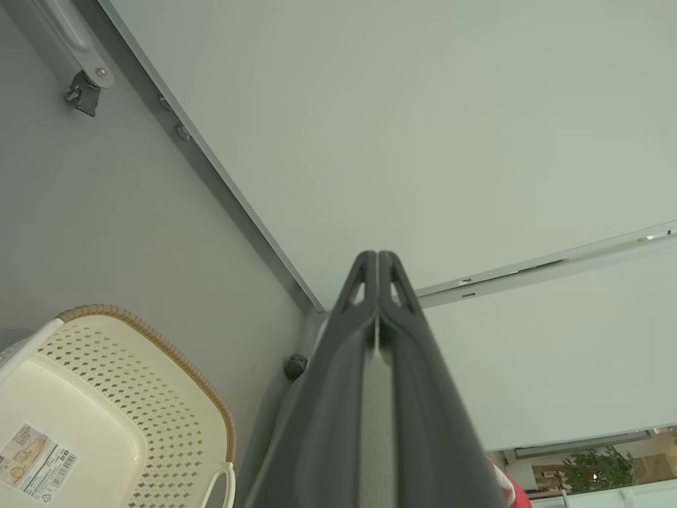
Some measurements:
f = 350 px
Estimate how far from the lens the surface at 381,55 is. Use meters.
0.588 m.
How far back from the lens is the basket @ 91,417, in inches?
18.7 in.
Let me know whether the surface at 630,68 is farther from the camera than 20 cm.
Yes.
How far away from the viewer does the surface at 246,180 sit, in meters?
0.779 m.
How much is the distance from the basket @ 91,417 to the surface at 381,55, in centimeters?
70.6 cm.
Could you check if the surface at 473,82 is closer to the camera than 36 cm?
No.
